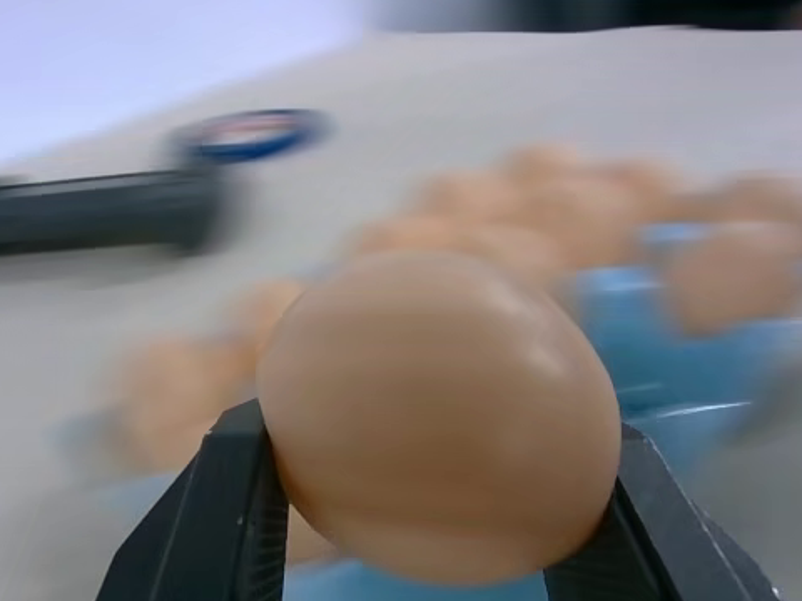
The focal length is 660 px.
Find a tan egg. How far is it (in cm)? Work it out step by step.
Location: (438, 403)
Endpoints: (264, 418), (619, 418)
Span in pixels = 619 - 264 = 355 px
Actual span ~ 4.0 cm
Distance = focal length * actual span / span in pixels = 660 * 4.0 / 355 = 7.4 cm
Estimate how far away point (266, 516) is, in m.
0.075
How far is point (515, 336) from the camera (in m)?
0.070
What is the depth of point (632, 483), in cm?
7.1
